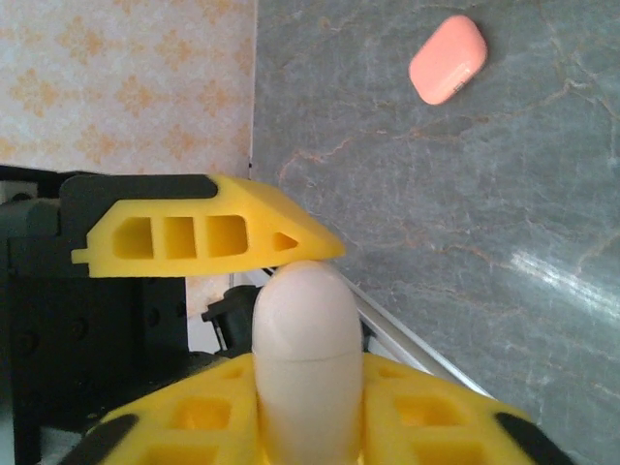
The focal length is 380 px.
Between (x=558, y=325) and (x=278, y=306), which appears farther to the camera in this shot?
(x=558, y=325)

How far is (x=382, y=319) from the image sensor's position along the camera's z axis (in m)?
0.41

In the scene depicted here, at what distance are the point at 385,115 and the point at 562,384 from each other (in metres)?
0.26

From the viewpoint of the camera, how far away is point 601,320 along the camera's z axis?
0.23m

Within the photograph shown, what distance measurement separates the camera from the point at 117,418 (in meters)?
0.06

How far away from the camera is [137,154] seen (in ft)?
2.01

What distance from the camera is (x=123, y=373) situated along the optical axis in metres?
0.13

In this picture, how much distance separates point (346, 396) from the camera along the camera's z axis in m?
0.07

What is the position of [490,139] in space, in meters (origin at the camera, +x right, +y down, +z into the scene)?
(0.130, -0.066, 0.276)

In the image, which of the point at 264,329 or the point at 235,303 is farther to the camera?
the point at 235,303

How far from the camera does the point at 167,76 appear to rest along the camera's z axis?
590 millimetres

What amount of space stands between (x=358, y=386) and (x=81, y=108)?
61.9cm

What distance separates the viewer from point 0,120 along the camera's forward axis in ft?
1.64

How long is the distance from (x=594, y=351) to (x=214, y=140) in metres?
0.61

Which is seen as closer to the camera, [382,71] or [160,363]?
[160,363]

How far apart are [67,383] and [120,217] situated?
5.7 centimetres

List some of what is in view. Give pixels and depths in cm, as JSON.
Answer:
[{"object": "pink case", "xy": [448, 58], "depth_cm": 27.3}]

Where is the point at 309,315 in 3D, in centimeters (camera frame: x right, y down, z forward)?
(-0.1, 1.6, 7.1)
